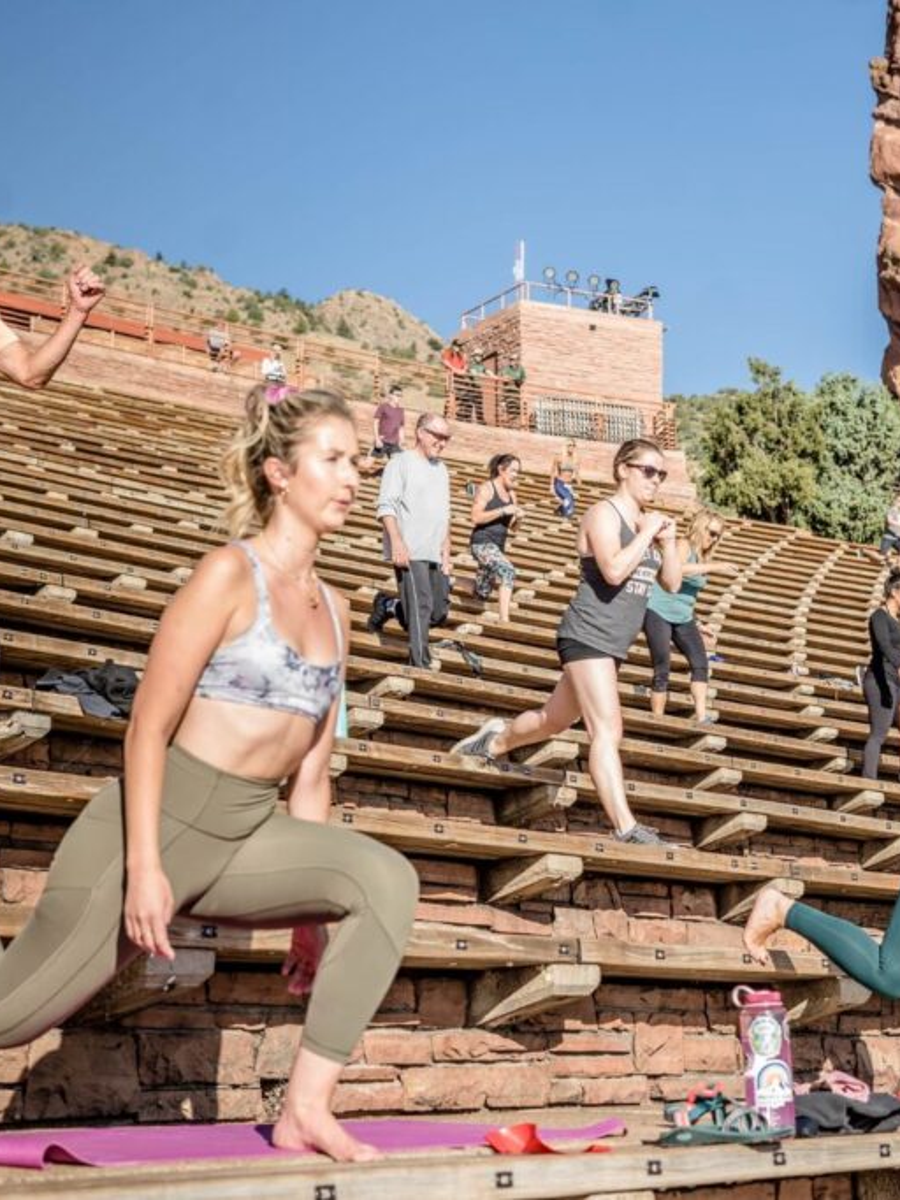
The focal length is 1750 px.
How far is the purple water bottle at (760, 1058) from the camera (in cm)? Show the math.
Edges: (758, 988), (774, 1129)
True span ≈ 36.3 cm
Span in pixels = √((774 - 758)² + (1129 - 988)²) = 142 px
Distance from the camera = focal length · true span / span in pixels = 1750 · 36.3 / 142 = 447.4 cm
